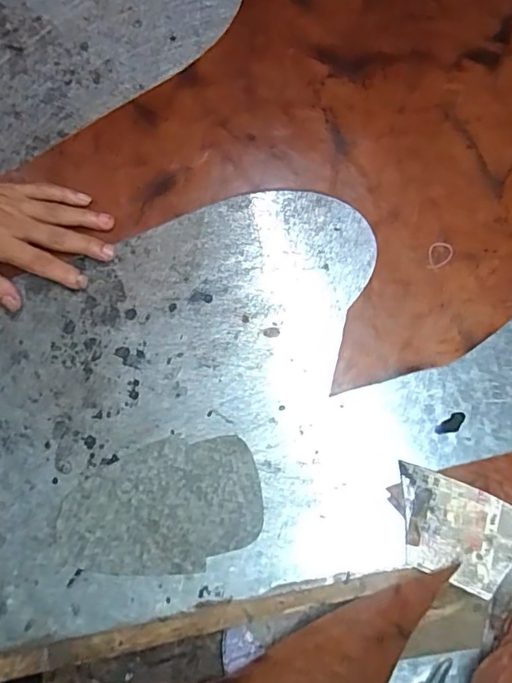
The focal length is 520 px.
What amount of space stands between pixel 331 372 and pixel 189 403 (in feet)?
0.404

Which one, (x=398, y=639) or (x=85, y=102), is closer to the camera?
(x=398, y=639)

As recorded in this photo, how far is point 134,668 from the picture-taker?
45.2cm

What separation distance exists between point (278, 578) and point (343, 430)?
0.121m

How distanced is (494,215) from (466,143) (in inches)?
3.06

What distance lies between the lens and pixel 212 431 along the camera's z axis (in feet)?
1.471

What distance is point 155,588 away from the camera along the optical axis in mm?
431

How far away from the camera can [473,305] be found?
454 millimetres

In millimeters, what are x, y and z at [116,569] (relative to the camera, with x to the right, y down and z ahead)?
(-102, 166, 432)

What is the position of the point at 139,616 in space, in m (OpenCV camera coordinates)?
(-0.083, 0.197, 0.426)

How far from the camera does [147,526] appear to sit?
0.435 m

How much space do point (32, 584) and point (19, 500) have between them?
0.197 ft

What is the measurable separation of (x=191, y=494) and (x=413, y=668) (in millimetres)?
227

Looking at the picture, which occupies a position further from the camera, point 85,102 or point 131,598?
point 85,102

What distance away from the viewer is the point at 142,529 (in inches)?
17.13

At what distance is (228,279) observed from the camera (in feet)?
1.528

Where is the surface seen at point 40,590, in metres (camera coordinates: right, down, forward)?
(-0.155, 0.177, 0.429)

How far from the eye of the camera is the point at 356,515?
43.8 cm

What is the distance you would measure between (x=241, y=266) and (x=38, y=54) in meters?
0.299

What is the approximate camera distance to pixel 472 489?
1.419 feet
